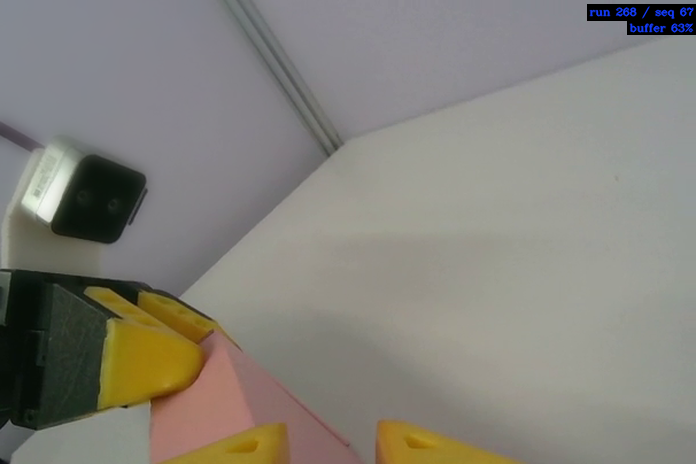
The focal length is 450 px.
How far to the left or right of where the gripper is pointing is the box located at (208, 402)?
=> Left 1.7 inches
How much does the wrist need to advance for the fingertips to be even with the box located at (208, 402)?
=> Approx. 2.0 inches
